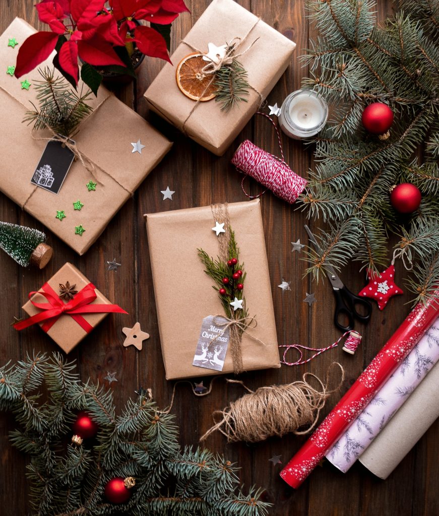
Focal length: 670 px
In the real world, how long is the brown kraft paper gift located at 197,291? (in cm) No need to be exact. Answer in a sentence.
A ruler laid along the brown kraft paper gift located at 197,291 would read about 24 centimeters.
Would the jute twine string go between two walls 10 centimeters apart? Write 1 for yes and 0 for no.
1
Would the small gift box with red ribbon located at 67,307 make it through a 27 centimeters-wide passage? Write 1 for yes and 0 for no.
1
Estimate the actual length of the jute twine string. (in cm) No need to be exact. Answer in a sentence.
Along its longest axis, the jute twine string measures 22 centimeters.
